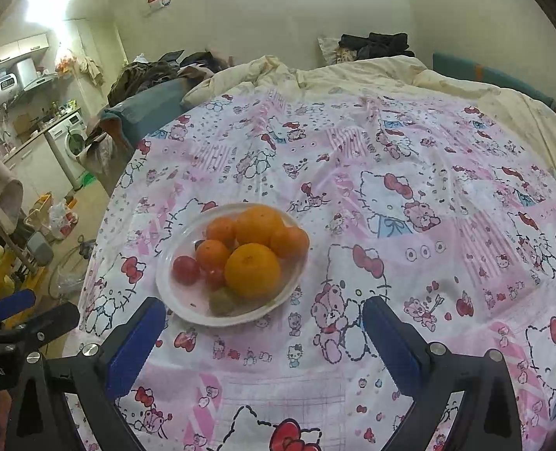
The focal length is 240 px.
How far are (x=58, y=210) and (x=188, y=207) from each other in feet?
5.959

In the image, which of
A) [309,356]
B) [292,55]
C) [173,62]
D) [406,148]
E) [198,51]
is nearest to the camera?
[309,356]

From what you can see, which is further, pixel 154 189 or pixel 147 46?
pixel 147 46

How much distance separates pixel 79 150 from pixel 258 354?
9.737 feet

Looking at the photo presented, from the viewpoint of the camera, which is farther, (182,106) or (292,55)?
(292,55)

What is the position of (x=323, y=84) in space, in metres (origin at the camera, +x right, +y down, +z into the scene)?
(0.195, -0.582, 0.855)

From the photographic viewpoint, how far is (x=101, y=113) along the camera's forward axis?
1.324ft

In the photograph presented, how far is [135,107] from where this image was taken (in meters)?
0.476

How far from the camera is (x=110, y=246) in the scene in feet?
1.142

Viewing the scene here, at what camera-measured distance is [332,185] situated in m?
0.385

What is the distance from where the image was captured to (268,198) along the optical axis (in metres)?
0.380

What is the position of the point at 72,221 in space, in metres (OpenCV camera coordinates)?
(-1.639, -0.047, 1.408)

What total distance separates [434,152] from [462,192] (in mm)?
128

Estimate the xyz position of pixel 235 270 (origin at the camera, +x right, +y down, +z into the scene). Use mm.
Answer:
(-44, 47, 244)

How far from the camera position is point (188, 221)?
37.9cm

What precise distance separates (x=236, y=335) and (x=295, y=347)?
6.5 cm

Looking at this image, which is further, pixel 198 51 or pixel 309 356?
pixel 198 51

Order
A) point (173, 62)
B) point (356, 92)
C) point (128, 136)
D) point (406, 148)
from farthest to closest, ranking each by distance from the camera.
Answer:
point (173, 62), point (356, 92), point (128, 136), point (406, 148)

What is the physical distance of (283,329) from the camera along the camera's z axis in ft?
0.760

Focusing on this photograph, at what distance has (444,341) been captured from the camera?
0.587 ft

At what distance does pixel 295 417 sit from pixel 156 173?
1.726 feet

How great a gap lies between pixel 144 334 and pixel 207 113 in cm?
66.4

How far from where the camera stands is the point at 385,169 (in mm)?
381
